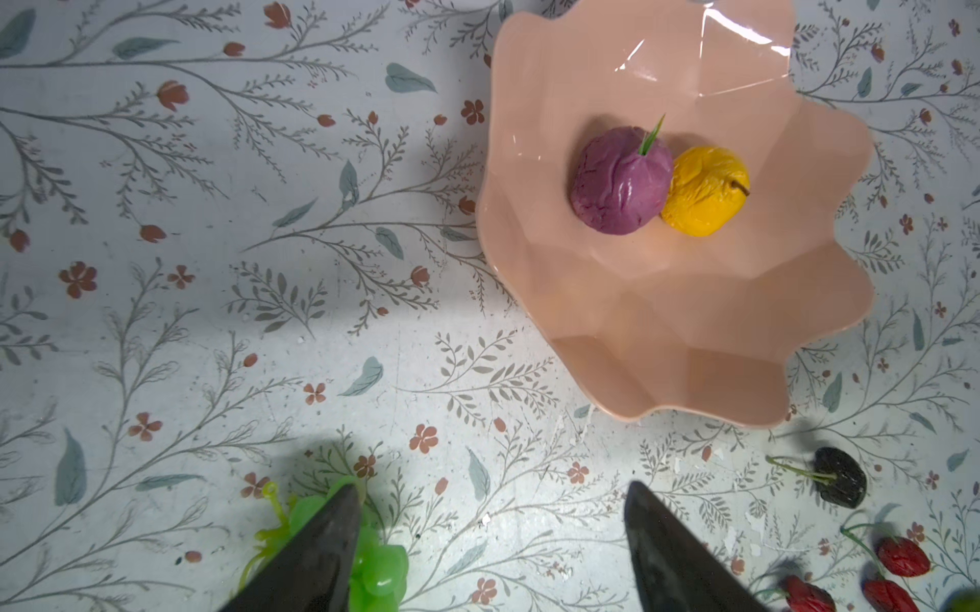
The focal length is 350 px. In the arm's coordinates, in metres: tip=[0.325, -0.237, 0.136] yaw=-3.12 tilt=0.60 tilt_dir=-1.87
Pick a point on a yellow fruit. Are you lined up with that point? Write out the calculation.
Yellow fruit: pixel (709, 185)
Going straight down, the gripper lands at: (444, 415)
Offset right in the picture ≈ 0.152 m
Offset up in the picture ≈ 0.129 m
Picture right, in the arm's axes = (cos(yaw), sin(yaw)) = (cos(-3.12), sin(-3.12)) = (-1.000, -0.022)
Picture up, in the arm's axes = (-sin(yaw), cos(yaw)) = (0.022, -1.000)
Move = offset right × picture right + offset up × picture up = 0.152 × (-1.000, -0.022) + 0.129 × (0.022, -1.000) = (-0.149, -0.132) m
New position = tip + move = (0.325, -0.237) + (-0.149, -0.132) = (0.176, -0.369) m
Length of the move = √((-0.149)² + (-0.132)²) = 0.199 m
Lined up (within 0.02 m)? 0.199 ≥ 0.02, so no
